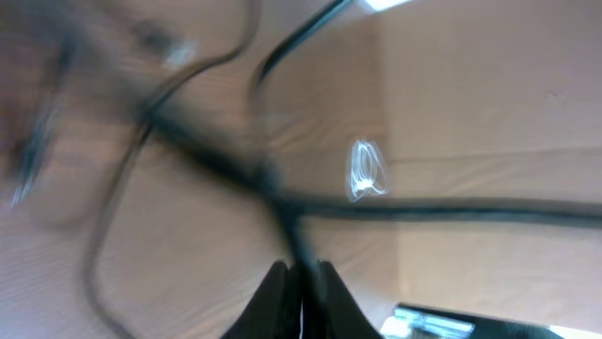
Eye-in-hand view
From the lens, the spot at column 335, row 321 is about 6.1 cm away.
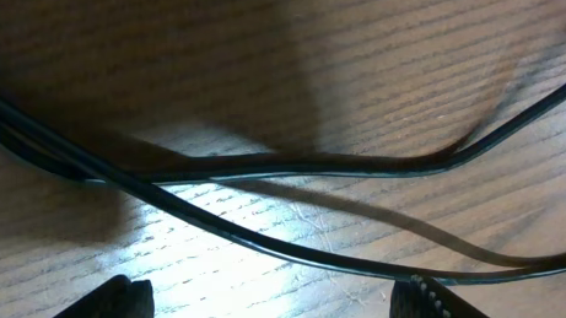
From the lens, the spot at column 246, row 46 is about 10.0 cm away.
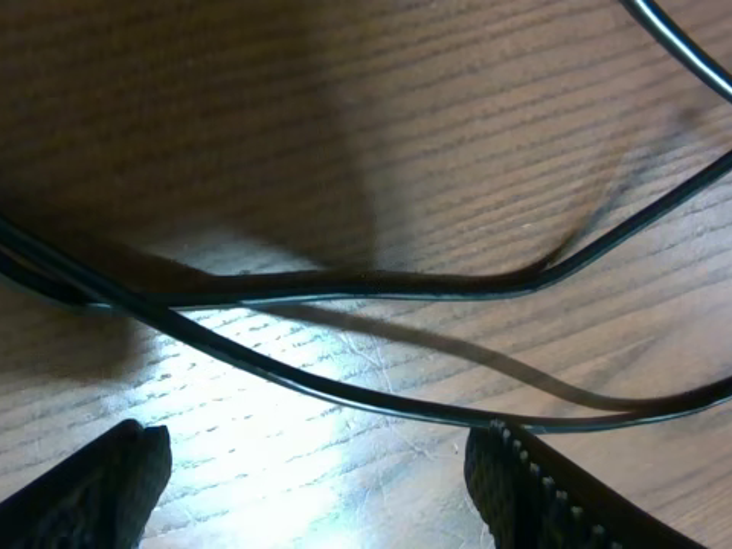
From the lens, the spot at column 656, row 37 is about 12.7 cm away.
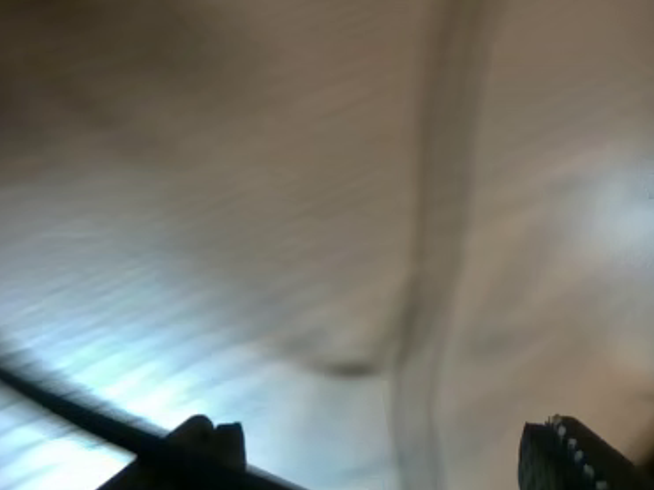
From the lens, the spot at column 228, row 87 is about 18.5 cm away.
